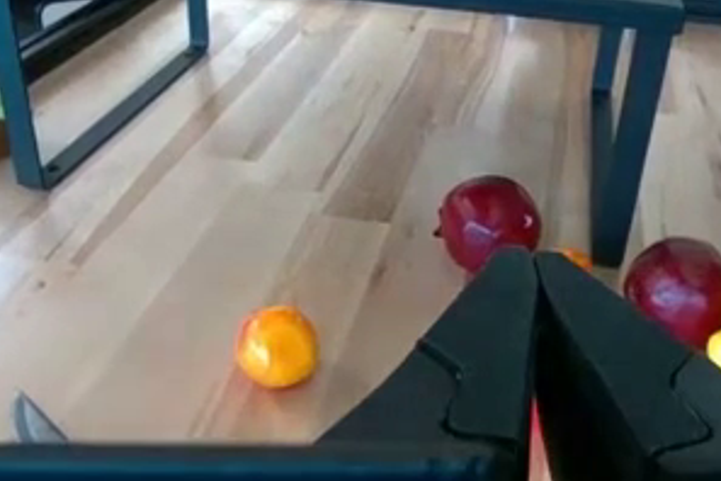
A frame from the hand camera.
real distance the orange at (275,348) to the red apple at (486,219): 112 mm
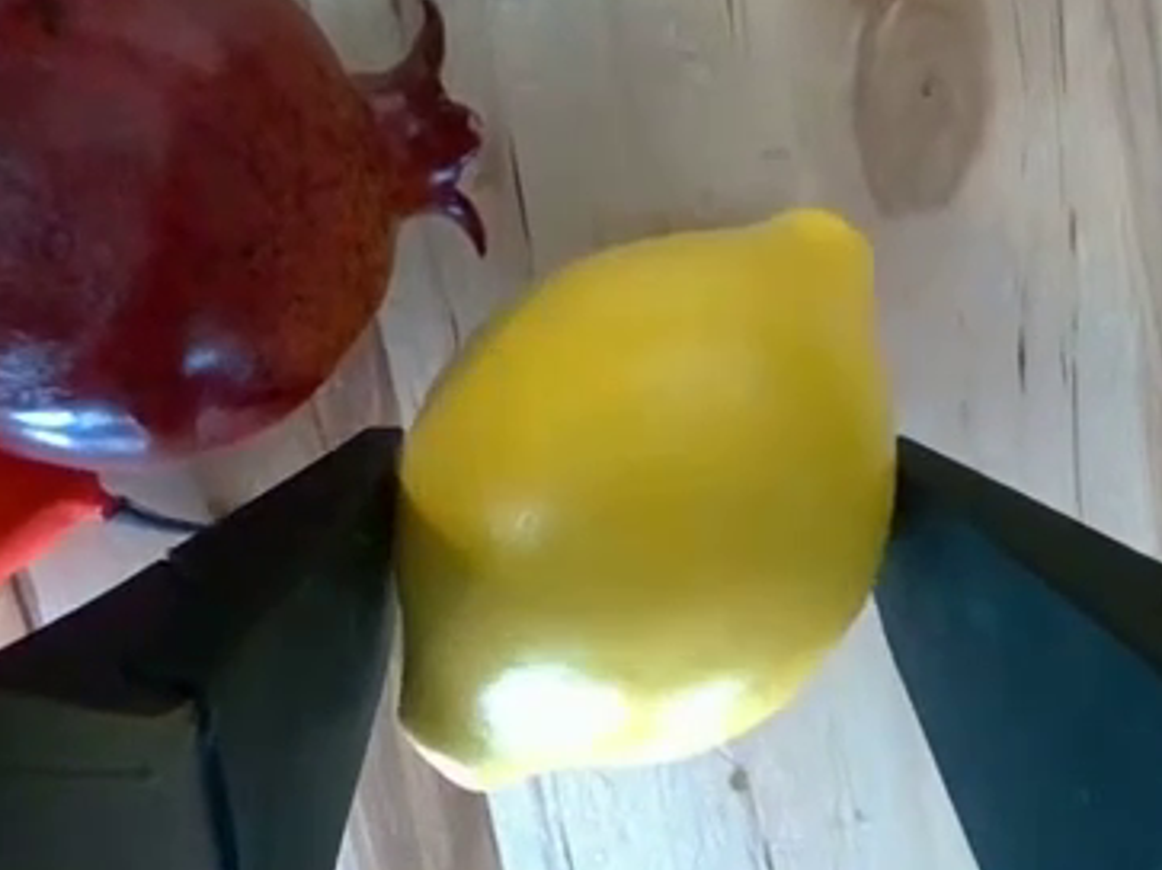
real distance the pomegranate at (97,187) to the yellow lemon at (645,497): 46 mm
